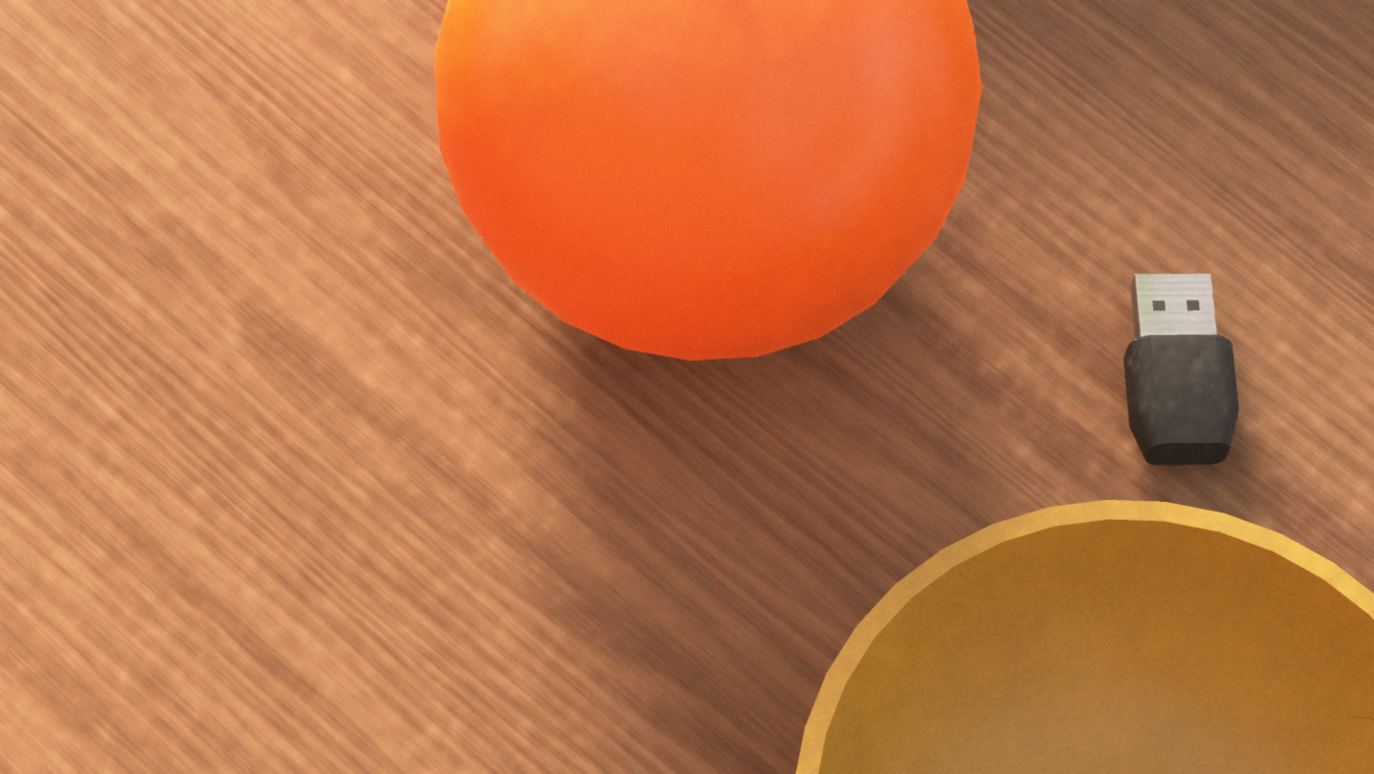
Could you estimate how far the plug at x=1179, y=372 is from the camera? 20.2 inches
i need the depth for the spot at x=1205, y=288 20.6 inches
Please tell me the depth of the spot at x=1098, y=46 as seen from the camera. 21.7 inches
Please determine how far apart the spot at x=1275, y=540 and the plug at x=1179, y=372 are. 1.7 inches
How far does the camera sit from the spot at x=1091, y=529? 19.0 inches
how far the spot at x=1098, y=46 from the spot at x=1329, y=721 4.9 inches
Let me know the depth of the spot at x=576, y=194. 18.5 inches
